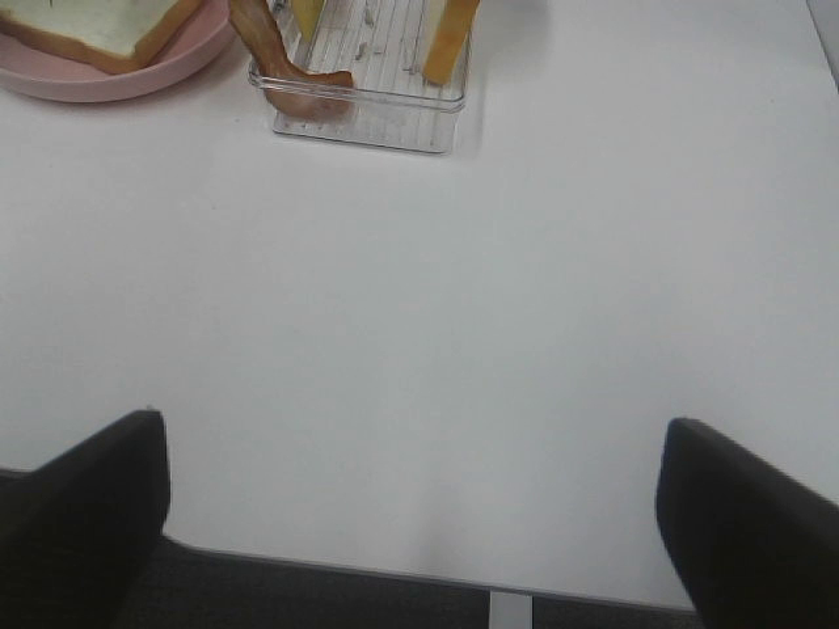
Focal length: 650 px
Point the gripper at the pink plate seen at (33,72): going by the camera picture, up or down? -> up
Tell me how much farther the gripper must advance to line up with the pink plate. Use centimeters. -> 36.2 centimeters
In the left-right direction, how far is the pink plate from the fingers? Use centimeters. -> 24.7 centimeters to the left
